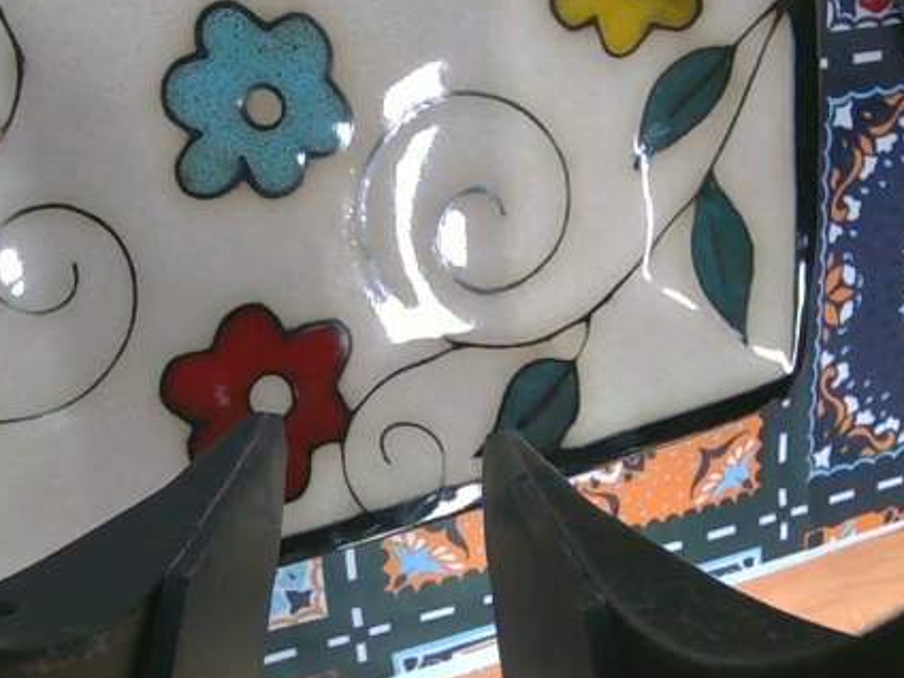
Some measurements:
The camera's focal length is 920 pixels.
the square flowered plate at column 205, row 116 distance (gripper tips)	69 millimeters
